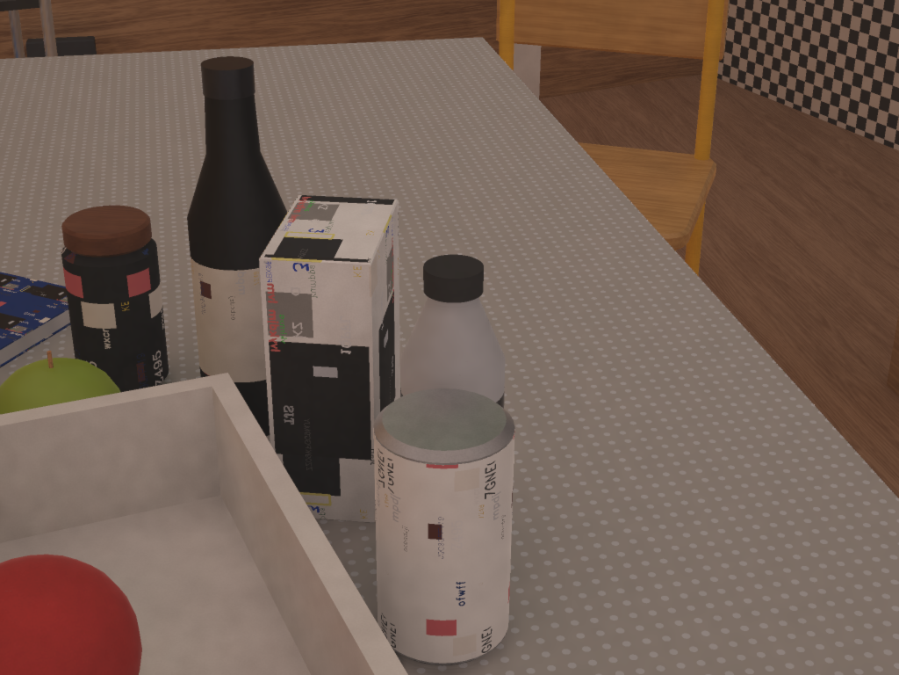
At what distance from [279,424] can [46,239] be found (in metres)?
0.48

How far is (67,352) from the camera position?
0.96 metres

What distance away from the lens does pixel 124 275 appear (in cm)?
85.5

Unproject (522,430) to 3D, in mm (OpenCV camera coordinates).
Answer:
(47, 59, 865)

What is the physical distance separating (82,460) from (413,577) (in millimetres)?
218

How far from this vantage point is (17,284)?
102.8cm

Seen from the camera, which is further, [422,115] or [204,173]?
[422,115]

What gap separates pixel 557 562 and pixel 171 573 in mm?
207

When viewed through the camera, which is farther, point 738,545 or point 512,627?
point 738,545

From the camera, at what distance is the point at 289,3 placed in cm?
390.7

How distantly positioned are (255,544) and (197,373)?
0.24m

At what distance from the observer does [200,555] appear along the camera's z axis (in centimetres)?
73.7

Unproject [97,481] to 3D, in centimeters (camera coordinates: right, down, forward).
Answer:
(-19.5, 8.0, 75.4)

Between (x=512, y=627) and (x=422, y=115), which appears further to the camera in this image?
(x=422, y=115)

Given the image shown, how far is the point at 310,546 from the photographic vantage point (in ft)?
2.04

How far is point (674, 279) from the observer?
3.535 ft

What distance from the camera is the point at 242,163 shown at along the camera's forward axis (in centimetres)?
78.9

